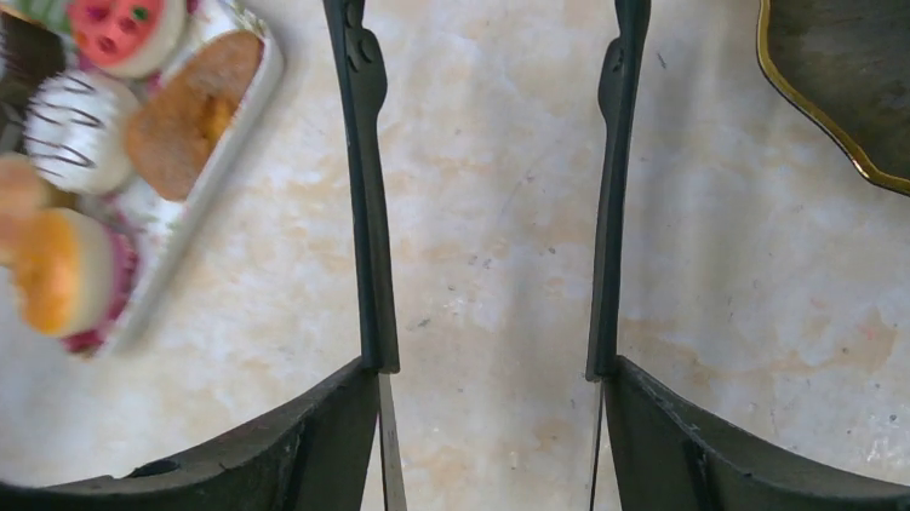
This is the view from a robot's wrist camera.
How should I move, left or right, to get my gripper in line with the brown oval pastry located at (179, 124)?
Left
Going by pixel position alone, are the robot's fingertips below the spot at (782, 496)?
No
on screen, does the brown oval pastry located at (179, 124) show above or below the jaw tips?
Above
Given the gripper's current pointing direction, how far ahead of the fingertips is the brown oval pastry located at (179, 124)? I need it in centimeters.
15.9 cm
